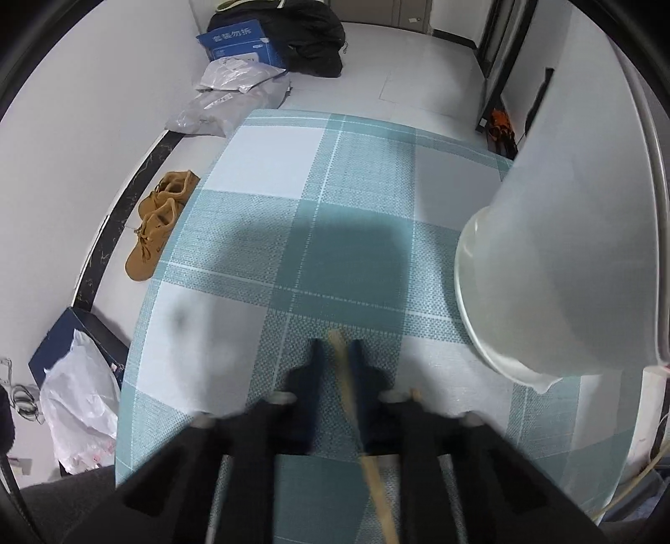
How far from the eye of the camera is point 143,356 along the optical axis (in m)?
0.122

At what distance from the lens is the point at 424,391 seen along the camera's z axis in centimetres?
11.9

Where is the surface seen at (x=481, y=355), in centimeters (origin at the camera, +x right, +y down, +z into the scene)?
(8.1, 3.9, 12.3)

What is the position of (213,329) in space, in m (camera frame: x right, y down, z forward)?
(-0.066, 0.024, 0.129)

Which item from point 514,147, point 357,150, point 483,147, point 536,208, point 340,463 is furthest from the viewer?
point 483,147

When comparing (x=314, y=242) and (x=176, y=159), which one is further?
(x=176, y=159)

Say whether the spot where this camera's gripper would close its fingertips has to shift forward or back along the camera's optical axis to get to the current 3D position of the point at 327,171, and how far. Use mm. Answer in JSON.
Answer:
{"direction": "forward", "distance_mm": 32}

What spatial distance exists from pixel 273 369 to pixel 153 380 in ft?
0.257

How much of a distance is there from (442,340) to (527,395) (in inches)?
2.78

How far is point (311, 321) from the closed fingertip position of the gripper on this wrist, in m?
0.020

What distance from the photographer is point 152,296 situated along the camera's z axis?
0.134m

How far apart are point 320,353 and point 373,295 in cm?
4.8

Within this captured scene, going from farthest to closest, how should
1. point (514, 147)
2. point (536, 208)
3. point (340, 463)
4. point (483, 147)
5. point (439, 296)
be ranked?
1. point (483, 147)
2. point (514, 147)
3. point (439, 296)
4. point (340, 463)
5. point (536, 208)

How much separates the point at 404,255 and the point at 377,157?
3.11 inches

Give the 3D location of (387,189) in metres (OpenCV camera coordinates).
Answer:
(0.034, -0.063, 0.158)

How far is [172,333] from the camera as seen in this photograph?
0.417ft

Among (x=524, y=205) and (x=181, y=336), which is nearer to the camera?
(x=524, y=205)

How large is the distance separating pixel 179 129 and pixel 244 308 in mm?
986

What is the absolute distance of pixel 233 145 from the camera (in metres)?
0.173

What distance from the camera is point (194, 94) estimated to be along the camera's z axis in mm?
724

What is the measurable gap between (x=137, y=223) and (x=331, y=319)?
0.870 meters

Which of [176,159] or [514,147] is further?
[176,159]

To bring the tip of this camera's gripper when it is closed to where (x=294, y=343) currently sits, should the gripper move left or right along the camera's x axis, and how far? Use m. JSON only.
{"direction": "left", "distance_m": 0.020}

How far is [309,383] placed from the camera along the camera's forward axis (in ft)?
0.274

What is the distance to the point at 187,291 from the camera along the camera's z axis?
0.135 m

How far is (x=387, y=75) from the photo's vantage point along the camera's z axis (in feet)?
2.953

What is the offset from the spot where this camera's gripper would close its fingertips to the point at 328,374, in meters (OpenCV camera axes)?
(-0.003, 0.009, -0.008)
